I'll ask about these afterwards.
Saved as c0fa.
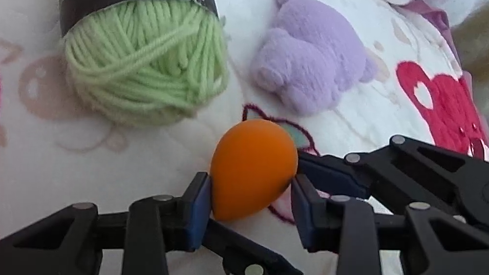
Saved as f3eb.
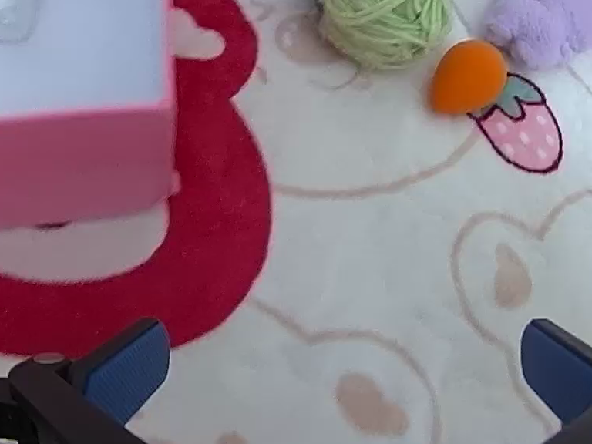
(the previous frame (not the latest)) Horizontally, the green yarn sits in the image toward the left.
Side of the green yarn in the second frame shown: right.
